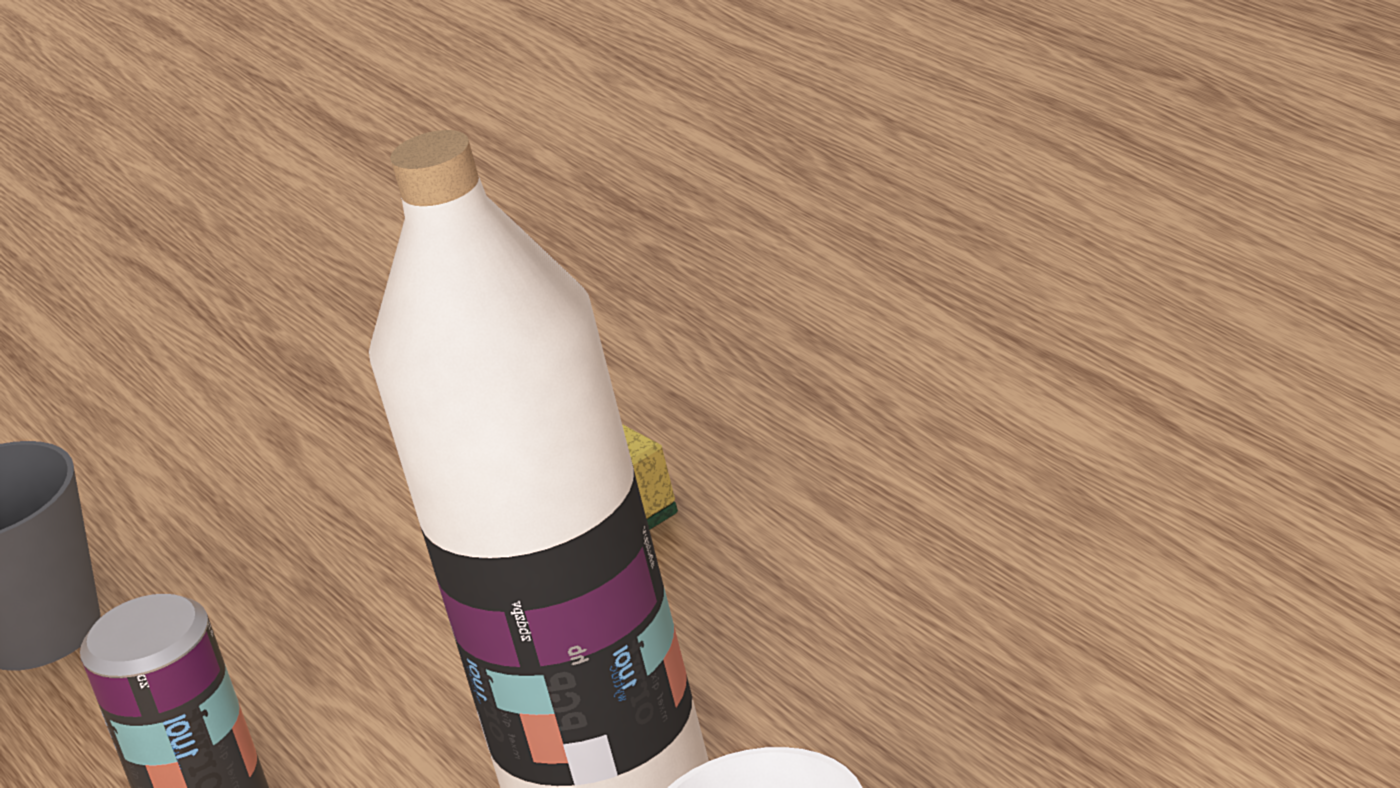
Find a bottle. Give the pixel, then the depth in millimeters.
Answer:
(526,492), 1142 millimeters

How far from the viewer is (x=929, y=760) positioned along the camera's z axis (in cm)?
124.7

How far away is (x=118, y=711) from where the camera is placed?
1.199 meters

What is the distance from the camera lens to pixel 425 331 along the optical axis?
112.0cm

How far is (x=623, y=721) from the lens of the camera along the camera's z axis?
47.43 inches

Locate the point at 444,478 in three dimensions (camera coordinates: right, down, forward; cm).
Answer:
(-9.8, 3.2, 114.5)

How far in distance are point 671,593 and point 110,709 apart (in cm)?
29.3

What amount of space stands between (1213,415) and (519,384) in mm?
434

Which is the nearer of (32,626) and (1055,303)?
(32,626)

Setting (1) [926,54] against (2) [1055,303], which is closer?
(2) [1055,303]

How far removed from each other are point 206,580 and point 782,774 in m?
0.469

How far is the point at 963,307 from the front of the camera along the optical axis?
5.100 ft

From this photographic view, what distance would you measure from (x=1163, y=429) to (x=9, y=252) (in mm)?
781

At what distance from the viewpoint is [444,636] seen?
1.396 meters

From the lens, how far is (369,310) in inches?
66.36

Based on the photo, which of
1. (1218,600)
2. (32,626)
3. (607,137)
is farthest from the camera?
(607,137)

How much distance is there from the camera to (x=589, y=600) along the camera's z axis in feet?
3.850

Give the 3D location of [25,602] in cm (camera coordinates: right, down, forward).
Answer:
(-32.0, 9.9, 141.9)
